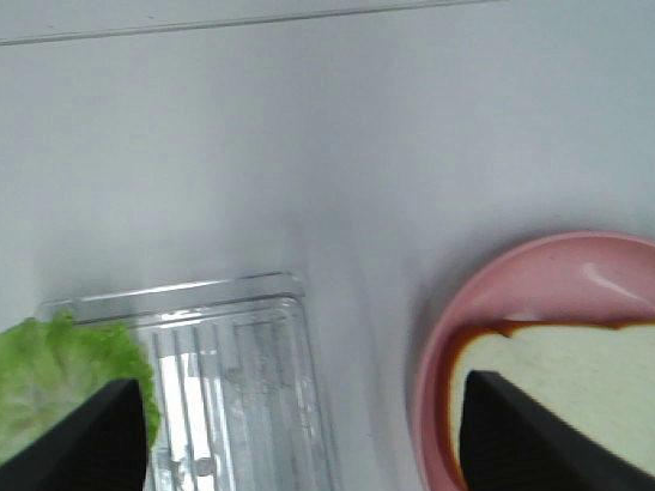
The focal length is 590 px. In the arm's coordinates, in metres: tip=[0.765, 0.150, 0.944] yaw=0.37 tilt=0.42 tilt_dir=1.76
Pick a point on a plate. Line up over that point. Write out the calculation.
Plate: pixel (577, 276)
Going straight down, the gripper lands at: (261, 337)
Gap right in the image ≈ 0.180 m
Gap up in the image ≈ 0.038 m
Image right, in the arm's axes = (cos(yaw), sin(yaw)) = (cos(0.37), sin(0.37)) = (0.932, 0.362)
Image up, in the arm's axes = (-sin(yaw), cos(yaw)) = (-0.362, 0.932)
Move = gap right × image right + gap up × image up = 0.180 × (0.932, 0.362) + 0.038 × (-0.362, 0.932) = (0.154, 0.101) m
Target = tip + move = (0.765, 0.150) + (0.154, 0.101) = (0.919, 0.251) m
Distance to move = √(0.154² + 0.101²) = 0.184 m
Lined up already (within 0.02 m)? 0.184 ≥ 0.02, so no
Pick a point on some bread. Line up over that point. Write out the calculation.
Bread: pixel (608, 380)
Going straight down, the gripper lands at: (261, 337)
Gap right in the image ≈ 0.183 m
Gap up in the image ≈ -0.018 m
Image right, in the arm's axes = (cos(yaw), sin(yaw)) = (cos(0.37), sin(0.37)) = (0.932, 0.362)
Image up, in the arm's axes = (-sin(yaw), cos(yaw)) = (-0.362, 0.932)
Move = gap right × image right + gap up × image up = 0.183 × (0.932, 0.362) + (-0.018) × (-0.362, 0.932) = (0.177, 0.049) m
Target = tip + move = (0.765, 0.150) + (0.177, 0.049) = (0.942, 0.199) m
Distance to move = √(0.177² + 0.049²) = 0.184 m
Lined up already (within 0.02 m)? 0.184 ≥ 0.02, so no
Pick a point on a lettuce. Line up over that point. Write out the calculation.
Lettuce: pixel (26, 376)
Going straight down, the gripper lands at: (261, 337)
Gap right in the image ≈ -0.105 m
Gap up in the image ≈ -0.013 m
Image right, in the arm's axes = (cos(yaw), sin(yaw)) = (cos(0.37), sin(0.37)) = (0.932, 0.362)
Image up, in the arm's axes = (-sin(yaw), cos(yaw)) = (-0.362, 0.932)
Move = gap right × image right + gap up × image up = -0.105 × (0.932, 0.362) + (-0.013) × (-0.362, 0.932) = (-0.093, -0.050) m
Target = tip + move = (0.765, 0.150) + (-0.093, -0.050) = (0.672, 0.100) m
Distance to move = √((-0.093)² + (-0.050)²) = 0.106 m
Lined up already (within 0.02 m)? 0.106 ≥ 0.02, so no
